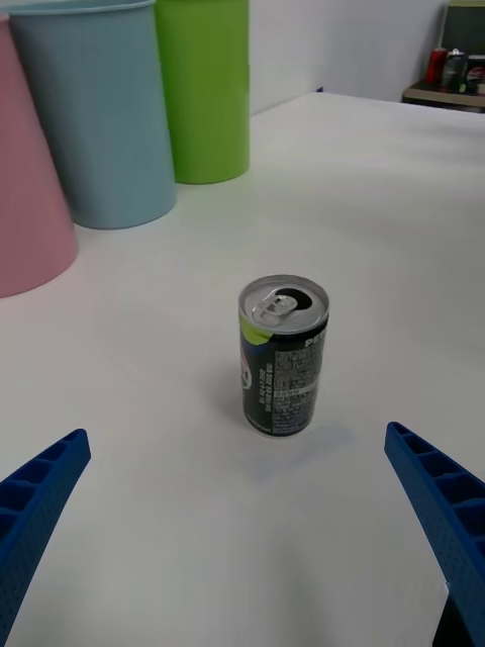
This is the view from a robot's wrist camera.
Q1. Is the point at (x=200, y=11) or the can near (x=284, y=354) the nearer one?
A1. The can near (x=284, y=354).

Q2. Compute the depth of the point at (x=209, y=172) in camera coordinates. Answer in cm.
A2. 58.8 cm.

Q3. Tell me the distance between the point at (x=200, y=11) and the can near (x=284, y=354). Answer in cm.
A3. 45.4 cm.

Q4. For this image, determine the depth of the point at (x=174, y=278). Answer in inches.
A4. 16.8 in.

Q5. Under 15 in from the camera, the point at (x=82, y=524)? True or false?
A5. True.

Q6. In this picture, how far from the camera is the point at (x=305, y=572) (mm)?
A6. 215 mm.

